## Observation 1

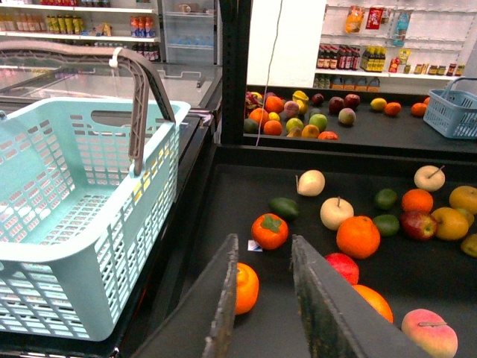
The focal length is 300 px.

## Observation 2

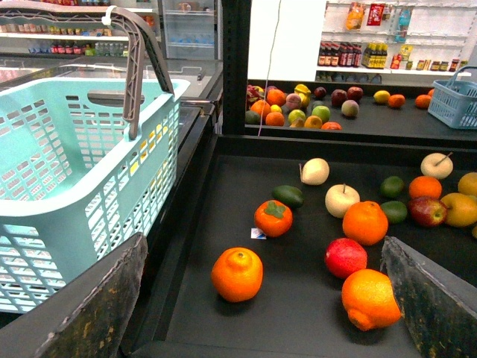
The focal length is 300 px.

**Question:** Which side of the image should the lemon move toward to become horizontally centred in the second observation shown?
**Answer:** left

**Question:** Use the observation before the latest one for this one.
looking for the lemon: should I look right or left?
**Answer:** right

